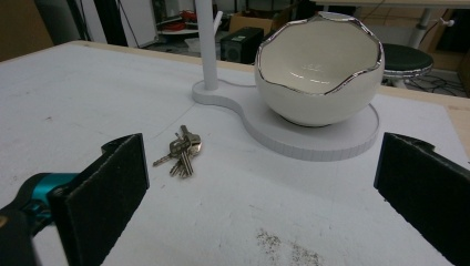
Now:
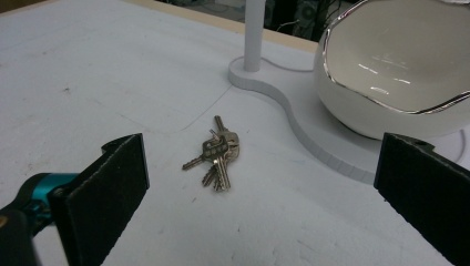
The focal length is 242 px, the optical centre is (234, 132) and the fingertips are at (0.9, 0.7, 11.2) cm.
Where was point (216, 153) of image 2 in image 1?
[181, 149]
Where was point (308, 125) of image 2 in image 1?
[258, 123]
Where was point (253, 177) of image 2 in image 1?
[213, 166]
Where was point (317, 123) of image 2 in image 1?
[265, 121]
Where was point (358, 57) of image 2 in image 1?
[291, 68]
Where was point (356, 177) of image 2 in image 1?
[297, 157]
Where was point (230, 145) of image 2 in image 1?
[192, 143]
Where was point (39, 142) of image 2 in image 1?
[23, 159]
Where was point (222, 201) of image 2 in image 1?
[186, 185]
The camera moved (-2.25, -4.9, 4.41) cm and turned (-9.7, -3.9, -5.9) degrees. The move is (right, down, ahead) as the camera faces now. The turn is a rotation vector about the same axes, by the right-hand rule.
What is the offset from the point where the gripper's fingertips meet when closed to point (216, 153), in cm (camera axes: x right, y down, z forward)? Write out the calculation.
Same point in image 1: (181, 149)
Lens distortion: small
Corrected for the turn = (181, 149) rotated by (9.7, 3.9, 5.9) degrees = (199, 103)
Disparity in y = 103 - 153 = -50 px
Pixels from centre = 103 - 132 = -29 px
Depth = (focal length × move down - pixels from centre × move ahead) / disparity = (242 × (-4.9) - (-29) × 4.41) / (-50) = (-1185.8 - (-127.89)) / (-50) = -1057.91 / (-50) = 21.2 cm
Right of the camera = (x - centre x) × depth / focal length = (216 - 234) × 21.2 / 242 = -1.6 cm
Down from the camera = (y - centre y) × depth / focal length = (153 - 132) × 21.2 / 242 = 1.8 cm
Offset = (right, down, depth) - fingertips = (-1.6, 1.8, 21.2) - (0.9, 0.7, 11.2) = (-2.5, 1.1, 10.0) cm
Would closing now pinch that exact spot? no
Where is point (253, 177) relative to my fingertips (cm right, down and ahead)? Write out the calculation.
Same point in image 1: (213, 166)
Lens distortion: small
Corrected for the turn = (213, 166) rotated by (9.7, 3.9, 5.9) degrees = (228, 123)
Disparity in y = 123 - 177 = -54 px
Pixels from centre = 123 - 132 = -9 px
Depth = (focal length × move down - pixels from centre × move ahead) / disparity = (242 × (-4.9) - (-9) × 4.41) / (-54) = (-1185.8 - (-39.69)) / (-54) = -1146.11 / (-54) = 21.2 cm
Right of the camera = (x - centre x) × depth / focal length = (253 - 234) × 21.2 / 242 = 1.7 cm
Down from the camera = (y - centre y) × depth / focal length = (177 - 132) × 21.2 / 242 = 3.9 cm
Offset = (right, down, depth) - fingertips = (1.7, 3.9, 21.2) - (0.9, 0.7, 11.2) = (0.8, 3.2, 10.0) cm
Would closing now pinch that exact spot? no
